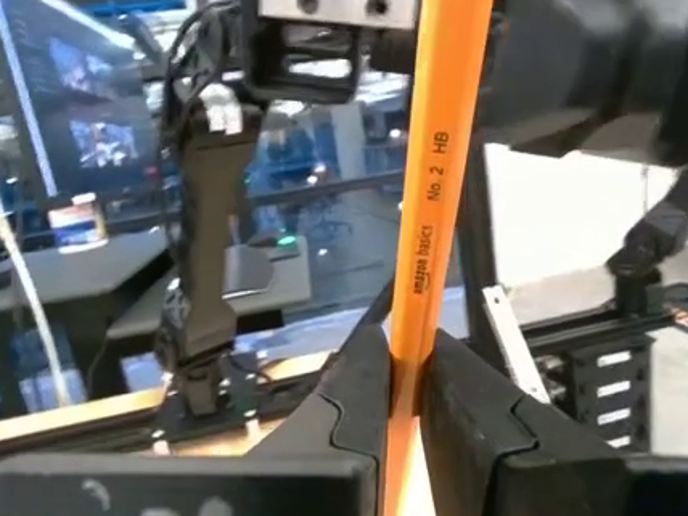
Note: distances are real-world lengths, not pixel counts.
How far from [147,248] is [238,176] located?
81.6 cm

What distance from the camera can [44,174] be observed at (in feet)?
2.56

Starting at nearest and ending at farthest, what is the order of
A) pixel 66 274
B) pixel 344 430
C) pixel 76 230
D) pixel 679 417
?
pixel 344 430 → pixel 66 274 → pixel 76 230 → pixel 679 417

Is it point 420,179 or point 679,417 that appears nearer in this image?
point 420,179

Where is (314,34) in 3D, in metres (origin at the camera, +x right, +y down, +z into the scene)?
(-0.009, -0.066, 0.156)

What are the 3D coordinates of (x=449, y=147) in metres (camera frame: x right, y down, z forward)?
(0.014, -0.014, 0.068)

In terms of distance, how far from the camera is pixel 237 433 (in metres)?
0.62

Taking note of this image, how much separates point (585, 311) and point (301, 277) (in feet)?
1.78

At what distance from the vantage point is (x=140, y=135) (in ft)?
3.88

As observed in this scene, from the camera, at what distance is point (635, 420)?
721mm

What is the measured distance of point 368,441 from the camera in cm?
6.1

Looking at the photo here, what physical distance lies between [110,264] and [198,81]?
790 millimetres

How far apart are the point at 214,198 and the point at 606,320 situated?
56.1 centimetres

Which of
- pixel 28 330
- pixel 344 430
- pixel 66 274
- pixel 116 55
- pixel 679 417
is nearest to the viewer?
pixel 344 430

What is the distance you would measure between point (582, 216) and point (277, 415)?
3026mm

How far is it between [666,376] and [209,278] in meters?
2.23

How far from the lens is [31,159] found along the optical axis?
76.4cm

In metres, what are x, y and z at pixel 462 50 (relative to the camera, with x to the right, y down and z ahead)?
(0.014, -0.025, 0.062)

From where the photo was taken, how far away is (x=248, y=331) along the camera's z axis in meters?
0.91

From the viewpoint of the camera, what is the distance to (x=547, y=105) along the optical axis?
0.403ft

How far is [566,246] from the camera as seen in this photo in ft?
10.71

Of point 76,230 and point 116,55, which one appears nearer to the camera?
point 116,55

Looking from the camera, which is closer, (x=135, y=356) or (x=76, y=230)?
(x=135, y=356)
